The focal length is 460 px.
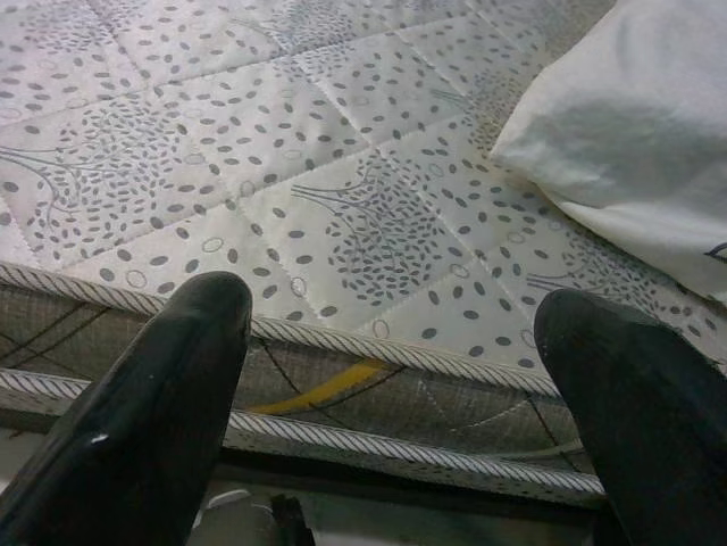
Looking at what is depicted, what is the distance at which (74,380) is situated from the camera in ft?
0.83

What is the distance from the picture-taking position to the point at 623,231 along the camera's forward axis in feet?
0.96

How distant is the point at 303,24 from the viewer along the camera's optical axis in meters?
0.35

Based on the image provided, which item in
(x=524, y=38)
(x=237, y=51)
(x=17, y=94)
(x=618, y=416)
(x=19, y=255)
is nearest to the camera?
(x=618, y=416)

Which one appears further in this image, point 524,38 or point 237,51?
point 524,38

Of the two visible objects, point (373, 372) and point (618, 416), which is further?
point (373, 372)

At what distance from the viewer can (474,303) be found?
0.26m

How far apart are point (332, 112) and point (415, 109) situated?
0.06 meters

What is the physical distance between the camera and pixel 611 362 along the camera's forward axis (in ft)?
0.25

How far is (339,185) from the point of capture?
0.922ft

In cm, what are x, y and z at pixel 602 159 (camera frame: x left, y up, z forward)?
(-14.0, 6.9, 27.8)

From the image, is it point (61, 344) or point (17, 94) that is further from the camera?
point (17, 94)

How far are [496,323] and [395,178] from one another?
0.363 ft

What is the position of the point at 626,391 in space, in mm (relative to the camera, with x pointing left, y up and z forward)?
(-40, -18, 72)

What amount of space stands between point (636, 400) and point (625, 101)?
244 millimetres

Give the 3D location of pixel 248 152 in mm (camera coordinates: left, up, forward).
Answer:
(75, 74, 280)

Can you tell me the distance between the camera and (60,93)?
27.5 cm

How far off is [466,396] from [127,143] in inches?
9.43

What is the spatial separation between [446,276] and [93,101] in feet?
0.78

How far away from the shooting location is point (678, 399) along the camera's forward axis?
0.204 feet

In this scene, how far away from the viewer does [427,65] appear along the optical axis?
0.36 meters

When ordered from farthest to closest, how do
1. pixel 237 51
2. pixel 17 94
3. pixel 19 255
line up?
pixel 237 51
pixel 17 94
pixel 19 255

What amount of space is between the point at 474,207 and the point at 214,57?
206mm
